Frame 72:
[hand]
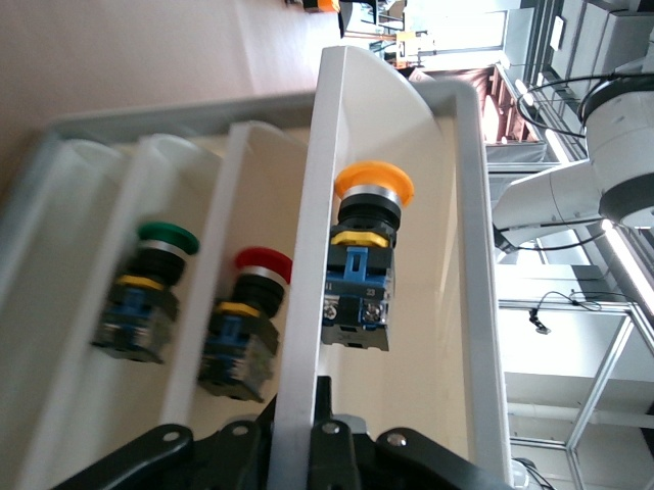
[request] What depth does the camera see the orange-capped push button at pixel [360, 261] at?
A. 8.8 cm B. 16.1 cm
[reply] B.
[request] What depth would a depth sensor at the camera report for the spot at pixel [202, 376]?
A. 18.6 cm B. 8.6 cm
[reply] A.
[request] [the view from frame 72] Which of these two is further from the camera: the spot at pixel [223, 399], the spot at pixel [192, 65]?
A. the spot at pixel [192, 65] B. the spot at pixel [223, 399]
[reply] A.
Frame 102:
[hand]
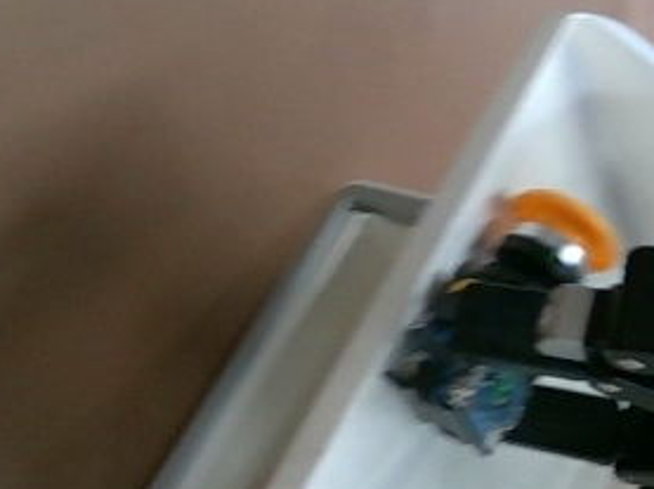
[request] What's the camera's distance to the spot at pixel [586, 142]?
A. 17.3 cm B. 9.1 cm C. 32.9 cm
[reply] C.
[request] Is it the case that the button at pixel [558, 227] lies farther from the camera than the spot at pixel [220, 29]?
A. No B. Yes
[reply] A.
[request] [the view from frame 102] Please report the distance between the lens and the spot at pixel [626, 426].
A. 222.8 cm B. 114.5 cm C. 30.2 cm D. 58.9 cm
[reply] C.
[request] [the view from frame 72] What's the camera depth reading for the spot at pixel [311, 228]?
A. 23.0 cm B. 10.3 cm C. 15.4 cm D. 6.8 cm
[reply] C.
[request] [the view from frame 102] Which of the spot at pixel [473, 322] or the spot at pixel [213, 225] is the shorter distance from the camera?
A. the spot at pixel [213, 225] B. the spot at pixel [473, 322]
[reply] B.
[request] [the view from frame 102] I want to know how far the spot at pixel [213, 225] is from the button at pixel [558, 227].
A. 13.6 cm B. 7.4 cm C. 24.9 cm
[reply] C.
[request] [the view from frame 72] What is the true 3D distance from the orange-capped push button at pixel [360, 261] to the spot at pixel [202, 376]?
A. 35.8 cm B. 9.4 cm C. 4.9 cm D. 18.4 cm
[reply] B.
